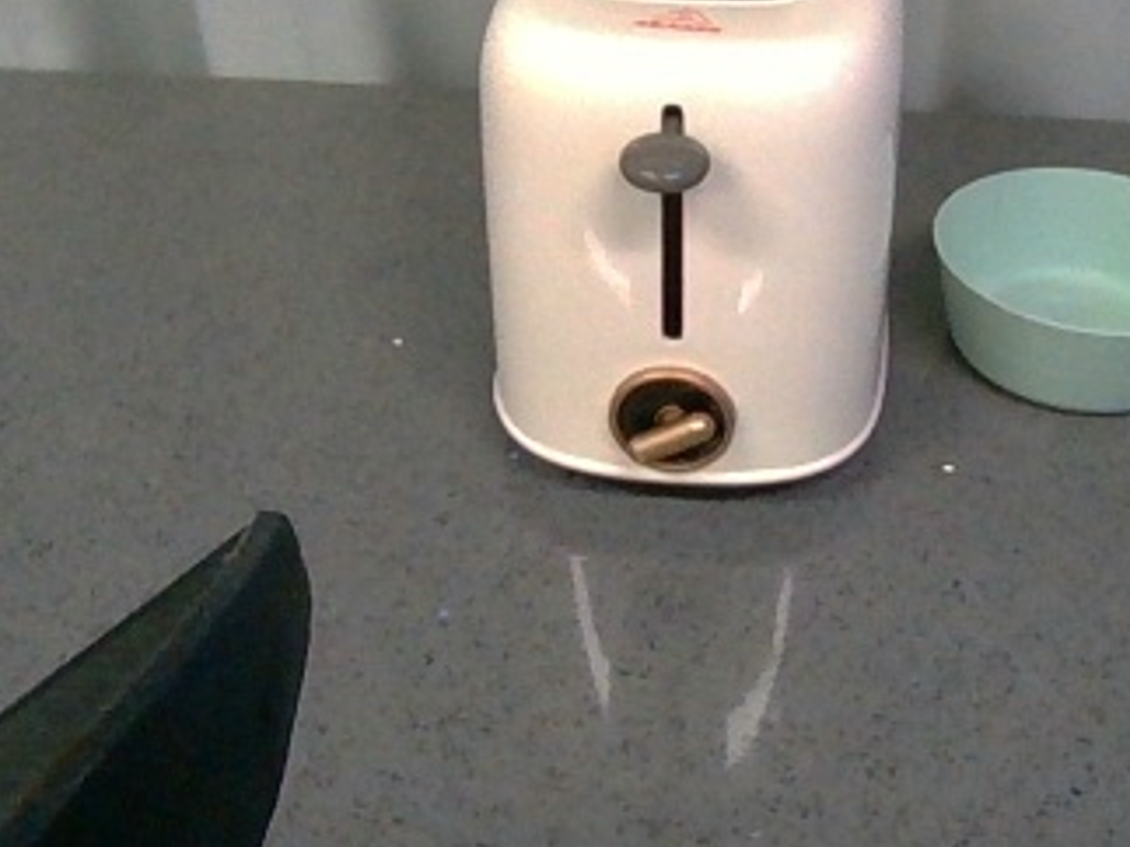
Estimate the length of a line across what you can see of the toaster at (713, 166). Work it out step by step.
Physical size ≈ 12.2 cm
Endpoints: (484, 166), (893, 166)
Size in pixels = 893 − 484 = 409 px
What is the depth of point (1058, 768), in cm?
37.9
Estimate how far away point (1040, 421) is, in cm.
51.1
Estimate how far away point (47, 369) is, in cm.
52.8
